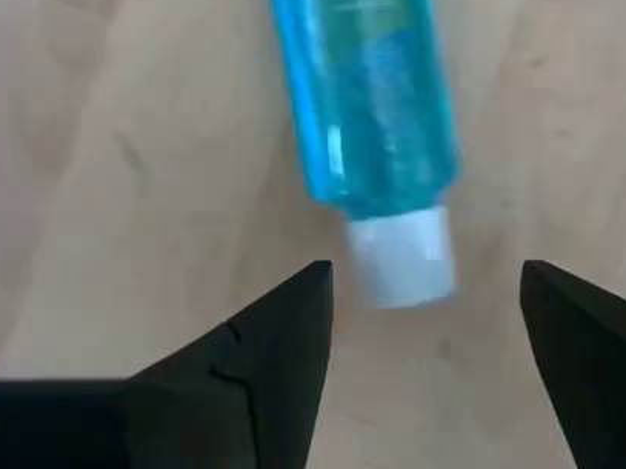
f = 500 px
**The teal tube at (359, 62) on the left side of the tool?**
Yes

